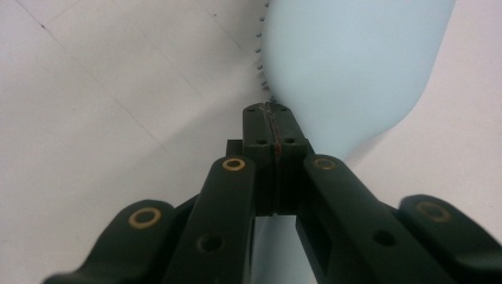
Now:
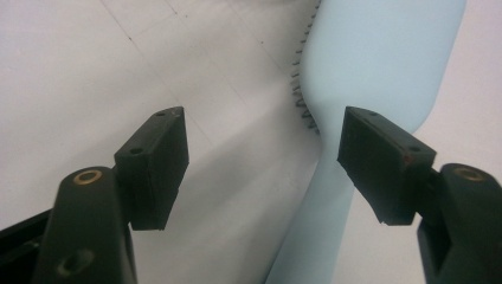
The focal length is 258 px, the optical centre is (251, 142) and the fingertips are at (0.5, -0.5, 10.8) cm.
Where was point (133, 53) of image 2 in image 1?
[50, 46]
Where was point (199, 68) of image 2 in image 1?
[138, 56]
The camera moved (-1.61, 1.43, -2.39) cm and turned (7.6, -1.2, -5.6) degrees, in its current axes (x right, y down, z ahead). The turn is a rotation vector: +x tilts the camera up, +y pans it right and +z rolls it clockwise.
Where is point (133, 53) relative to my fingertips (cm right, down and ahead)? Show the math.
In image 1: (50, 46)
Lens distortion: small
With the camera's turn undone = (50, 46) rotated by (-7.6, 1.2, 5.6) degrees = (75, 67)
Disparity in x = 75 − 133 = -58 px
Pixels from centre = 75 − 251 = -176 px
Depth = (focal length × move right − pixels from centre × move ahead) / disparity = (258 × (-1.61) − (-176) × (-2.39)) / (-58) = (-415.38 − 420.64) / (-58) = -836.02 / (-58) = 14.4 cm
Right of the camera = (x − centre x) × depth / focal length = (133 − 251) × 14.4 / 258 = -6.6 cm
Down from the camera = (y − centre y) × depth / focal length = (53 − 142) × 14.4 / 258 = -5.0 cm
Offset = (right, down, depth) − fingertips = (-6.6, -5.0, 14.4) − (0.5, -0.5, 10.8) = (-7.1, -4.5, 3.6) cm
Is that point where the fingertips would close? no
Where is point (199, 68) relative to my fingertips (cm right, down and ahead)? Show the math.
In image 1: (138, 56)
Lens distortion: small
With the camera's turn undone = (138, 56) rotated by (-7.6, 1.2, 5.6) degrees = (155, 83)
Disparity in x = 155 − 199 = -44 px
Pixels from centre = 155 − 251 = -96 px
Depth = (focal length × move right − pixels from centre × move ahead) / disparity = (258 × (-1.61) − (-96) × (-2.39)) / (-44) = (-415.38 − 229.44) / (-44) = -644.82 / (-44) = 14.7 cm
Right of the camera = (x − centre x) × depth / focal length = (199 − 251) × 14.7 / 258 = -3.0 cm
Down from the camera = (y − centre y) × depth / focal length = (68 − 142) × 14.7 / 258 = -4.2 cm
Offset = (right, down, depth) − fingertips = (-3.0, -4.2, 14.7) − (0.5, -0.5, 10.8) = (-3.5, -3.7, 3.9) cm
Is that point where the fingertips would close? no
